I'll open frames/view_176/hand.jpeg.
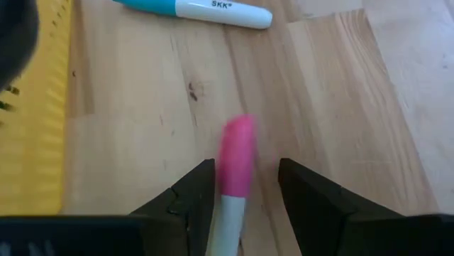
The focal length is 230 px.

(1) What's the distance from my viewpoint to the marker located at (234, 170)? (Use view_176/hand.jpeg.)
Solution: That's 106 mm.
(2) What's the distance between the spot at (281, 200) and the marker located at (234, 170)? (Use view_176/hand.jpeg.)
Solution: Best guess: 26 mm.
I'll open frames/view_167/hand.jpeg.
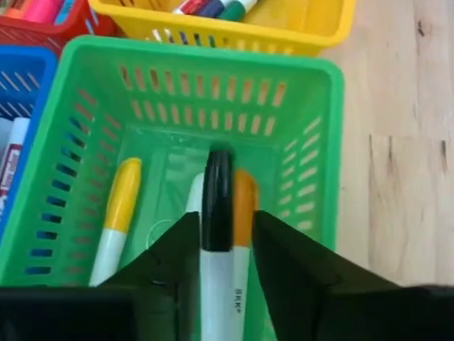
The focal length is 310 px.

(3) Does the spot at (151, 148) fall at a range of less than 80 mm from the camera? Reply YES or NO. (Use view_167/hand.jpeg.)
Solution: NO
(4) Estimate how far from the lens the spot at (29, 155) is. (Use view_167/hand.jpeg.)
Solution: 109 mm or so.
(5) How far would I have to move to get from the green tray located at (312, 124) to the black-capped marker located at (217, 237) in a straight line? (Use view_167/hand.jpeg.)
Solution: Looks like 61 mm.
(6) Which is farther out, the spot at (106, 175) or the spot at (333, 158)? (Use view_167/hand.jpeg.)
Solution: The spot at (106, 175), it's more distant.
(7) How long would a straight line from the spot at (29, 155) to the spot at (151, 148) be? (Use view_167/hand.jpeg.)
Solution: Around 68 mm.
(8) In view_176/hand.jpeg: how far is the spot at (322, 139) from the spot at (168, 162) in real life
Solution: About 76 mm apart.
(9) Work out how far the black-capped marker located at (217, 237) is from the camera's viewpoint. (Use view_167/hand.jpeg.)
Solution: Roughly 126 mm.
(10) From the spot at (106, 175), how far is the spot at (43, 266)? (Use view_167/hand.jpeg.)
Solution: Close to 54 mm.
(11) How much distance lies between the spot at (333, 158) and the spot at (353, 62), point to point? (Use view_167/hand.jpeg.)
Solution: Roughly 104 mm in a straight line.
